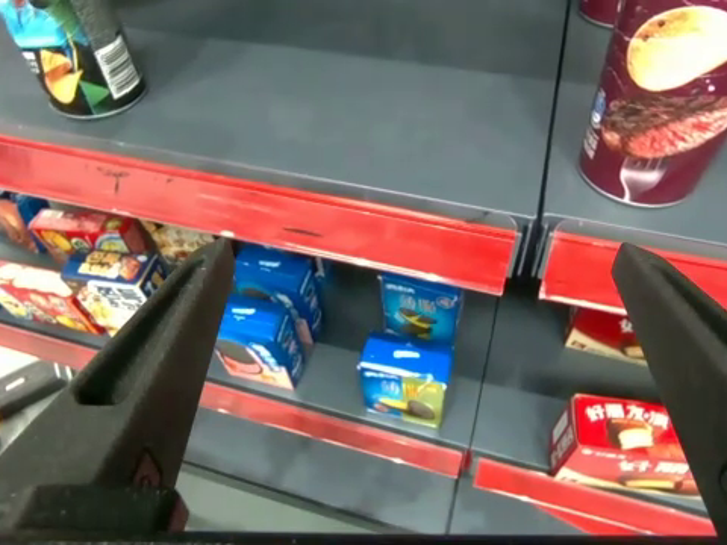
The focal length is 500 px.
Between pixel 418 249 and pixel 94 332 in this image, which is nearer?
pixel 418 249

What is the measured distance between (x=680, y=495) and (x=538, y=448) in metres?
0.14

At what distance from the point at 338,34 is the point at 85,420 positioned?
0.41 m

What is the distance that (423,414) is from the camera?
548 millimetres

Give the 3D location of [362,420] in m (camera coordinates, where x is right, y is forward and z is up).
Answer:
(0.000, 0.566, -0.167)

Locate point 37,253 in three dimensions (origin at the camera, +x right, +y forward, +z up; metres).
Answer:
(-0.482, 0.766, 0.028)

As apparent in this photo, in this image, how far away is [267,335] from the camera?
1.653 ft

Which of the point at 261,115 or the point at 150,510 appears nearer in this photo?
the point at 150,510

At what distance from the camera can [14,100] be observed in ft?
1.27

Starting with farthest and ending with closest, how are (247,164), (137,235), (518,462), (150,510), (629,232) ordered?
(137,235)
(518,462)
(247,164)
(629,232)
(150,510)

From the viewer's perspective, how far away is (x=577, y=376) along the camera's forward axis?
0.59 m

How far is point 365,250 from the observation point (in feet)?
0.98

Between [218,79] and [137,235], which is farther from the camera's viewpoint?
[137,235]

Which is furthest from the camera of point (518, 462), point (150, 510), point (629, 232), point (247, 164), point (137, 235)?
point (137, 235)

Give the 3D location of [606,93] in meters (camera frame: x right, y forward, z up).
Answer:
(0.121, 0.241, 0.089)

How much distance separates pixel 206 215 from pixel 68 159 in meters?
0.10

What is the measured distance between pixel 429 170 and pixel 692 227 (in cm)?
14.6

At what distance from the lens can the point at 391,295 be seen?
0.57 m

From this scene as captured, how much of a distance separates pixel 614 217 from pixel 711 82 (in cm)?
7.6

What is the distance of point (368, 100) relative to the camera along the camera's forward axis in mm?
353

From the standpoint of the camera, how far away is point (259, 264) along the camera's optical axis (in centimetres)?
55.3

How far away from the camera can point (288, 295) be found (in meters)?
0.55

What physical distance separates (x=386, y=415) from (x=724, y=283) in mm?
396
